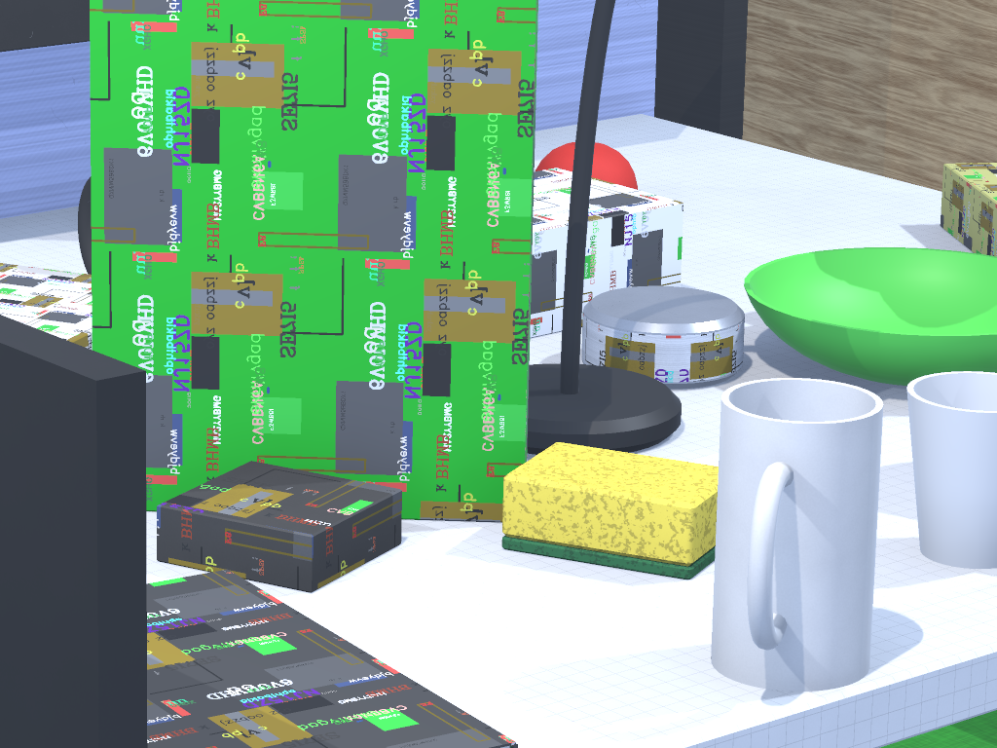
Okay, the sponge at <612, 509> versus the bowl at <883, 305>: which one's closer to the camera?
the sponge
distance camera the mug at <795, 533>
1.54 m
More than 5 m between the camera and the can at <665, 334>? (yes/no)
no
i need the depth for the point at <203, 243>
1.73 m
